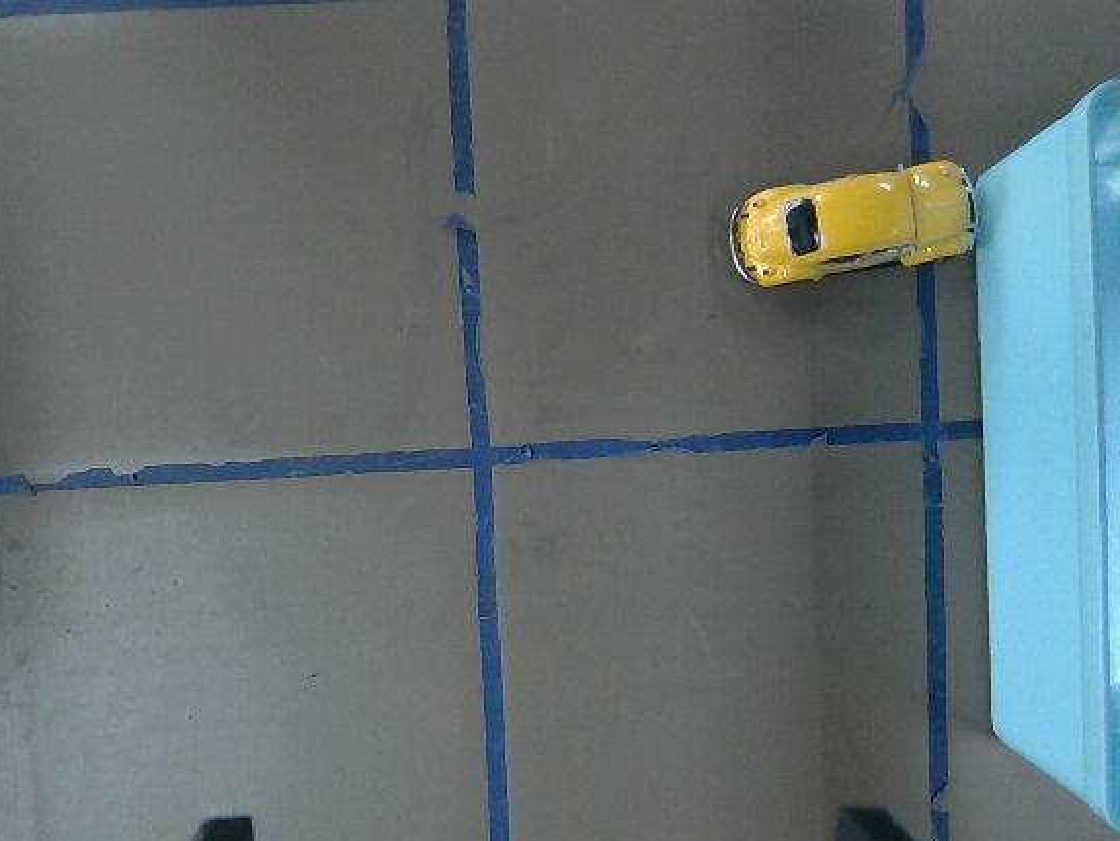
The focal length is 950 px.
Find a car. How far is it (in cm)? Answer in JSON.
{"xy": [907, 216], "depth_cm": 45.3}
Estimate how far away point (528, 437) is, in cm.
49.5
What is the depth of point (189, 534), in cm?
49.3
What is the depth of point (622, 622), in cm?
50.2
